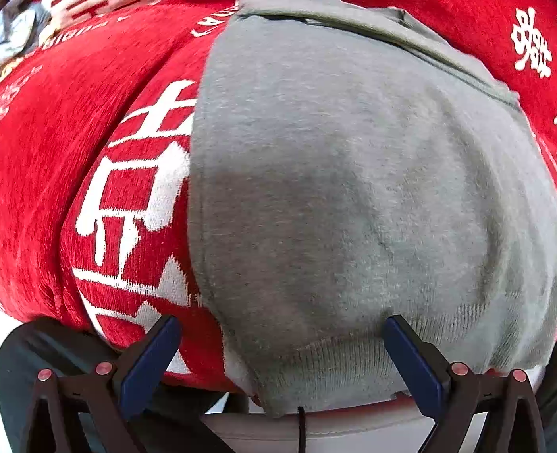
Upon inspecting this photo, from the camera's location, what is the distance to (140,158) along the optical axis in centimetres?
12.1

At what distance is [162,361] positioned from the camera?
0.273ft

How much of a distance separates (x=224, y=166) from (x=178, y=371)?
117 millimetres

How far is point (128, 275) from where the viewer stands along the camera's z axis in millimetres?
108

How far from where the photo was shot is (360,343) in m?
0.105

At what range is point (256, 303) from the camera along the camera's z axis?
105mm

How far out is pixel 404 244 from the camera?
0.353 feet

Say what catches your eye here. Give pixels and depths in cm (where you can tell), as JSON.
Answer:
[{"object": "red cloth", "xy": [41, 181]}, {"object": "small grey knit garment", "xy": [359, 197], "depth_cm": 11.4}]

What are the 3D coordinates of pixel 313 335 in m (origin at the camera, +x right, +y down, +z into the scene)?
(0.016, 0.050, 0.105)

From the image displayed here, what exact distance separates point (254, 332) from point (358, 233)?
0.066m

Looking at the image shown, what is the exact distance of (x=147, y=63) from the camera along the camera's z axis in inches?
6.77

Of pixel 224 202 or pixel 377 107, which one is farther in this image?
pixel 377 107

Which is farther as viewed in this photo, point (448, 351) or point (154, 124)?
point (154, 124)

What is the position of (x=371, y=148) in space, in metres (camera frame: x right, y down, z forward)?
(0.050, -0.043, 0.122)

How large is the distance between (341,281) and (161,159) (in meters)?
0.112

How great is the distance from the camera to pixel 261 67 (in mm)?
146

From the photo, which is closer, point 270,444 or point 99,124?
point 270,444

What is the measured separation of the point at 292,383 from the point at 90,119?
233 mm
